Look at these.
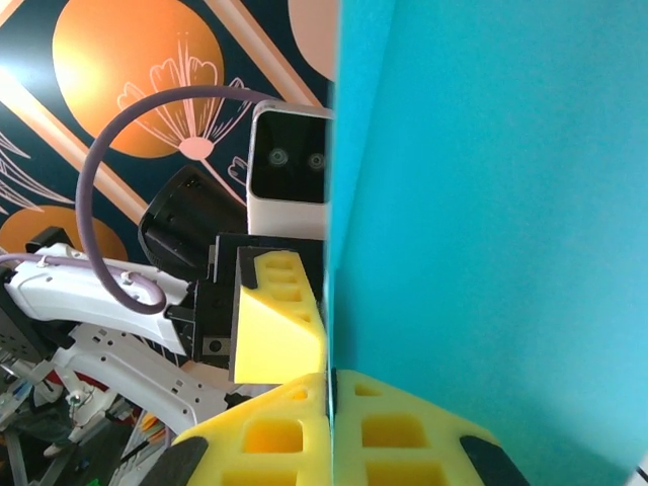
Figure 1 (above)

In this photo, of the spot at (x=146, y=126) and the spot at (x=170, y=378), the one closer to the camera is the spot at (x=170, y=378).
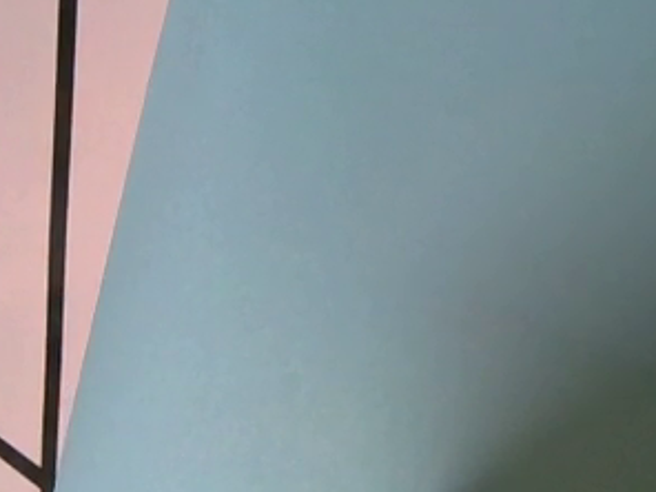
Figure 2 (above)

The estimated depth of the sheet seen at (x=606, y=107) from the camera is 7.4cm.
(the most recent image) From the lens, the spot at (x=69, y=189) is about 12.5cm away.
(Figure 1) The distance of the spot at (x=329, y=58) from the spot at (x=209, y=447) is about 67.5cm.
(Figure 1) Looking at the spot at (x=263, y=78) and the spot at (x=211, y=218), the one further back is the spot at (x=263, y=78).
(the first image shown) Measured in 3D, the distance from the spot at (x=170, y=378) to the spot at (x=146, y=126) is 41.5cm.
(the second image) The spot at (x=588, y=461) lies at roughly 8.0cm from the camera.
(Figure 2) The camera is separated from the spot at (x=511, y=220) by 8.1cm.
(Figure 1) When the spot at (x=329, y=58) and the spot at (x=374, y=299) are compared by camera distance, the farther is the spot at (x=329, y=58).
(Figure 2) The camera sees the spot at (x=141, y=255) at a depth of 11.7cm.
